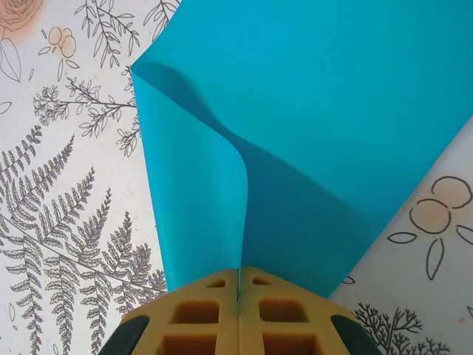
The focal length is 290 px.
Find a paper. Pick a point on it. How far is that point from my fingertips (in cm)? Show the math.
Where the fingertips would meet: at (239, 283), depth ≈ 9.4 cm
Paper: at (294, 123), depth ≈ 8.8 cm
Ahead = object depth - fingertip depth = 8.8 - 9.4 = -0.6 cm
Right of the fingertips ≈ 1.7 cm
Down from the fingertips ≈ -5.0 cm
Straight-line distance = √(ahead² + right² + down²) = √((-0.6)² + 1.7² + (-5.0)²) = 5.3 cm
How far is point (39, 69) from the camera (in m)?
0.134
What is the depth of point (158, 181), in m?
0.104
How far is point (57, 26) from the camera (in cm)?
13.0
